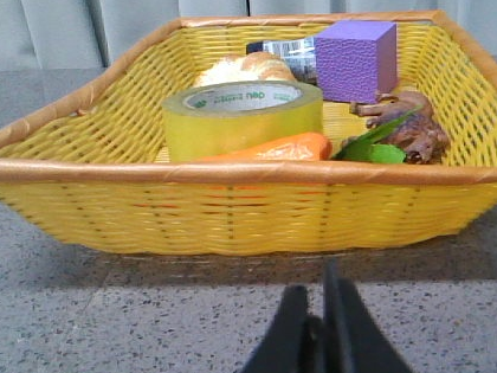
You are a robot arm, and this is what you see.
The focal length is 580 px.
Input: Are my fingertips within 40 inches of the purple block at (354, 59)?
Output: yes
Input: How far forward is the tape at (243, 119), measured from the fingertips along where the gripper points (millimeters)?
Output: About 244 millimeters along the axis.
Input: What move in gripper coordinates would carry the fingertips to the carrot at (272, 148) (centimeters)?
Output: Measured from the fingertips in the end effector's frame, the carrot at (272, 148) lies 2.6 centimeters left, 3.6 centimeters down and 22.0 centimeters forward.
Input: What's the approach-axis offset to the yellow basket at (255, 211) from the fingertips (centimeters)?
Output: 15.8 centimeters in the pointing direction.
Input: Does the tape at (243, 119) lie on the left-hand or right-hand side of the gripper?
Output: Confirmed: left.
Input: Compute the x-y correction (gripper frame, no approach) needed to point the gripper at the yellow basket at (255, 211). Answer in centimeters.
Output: The sideways and vertical offset from the gripper's axis to the yellow basket at (255, 211) is 3.1 centimeters left and 4.7 centimeters down.
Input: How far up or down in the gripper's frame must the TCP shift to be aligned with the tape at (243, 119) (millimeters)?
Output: For the arm to point straight at the tape at (243, 119), its up/down shift in gripper coordinates is 25 millimeters down.
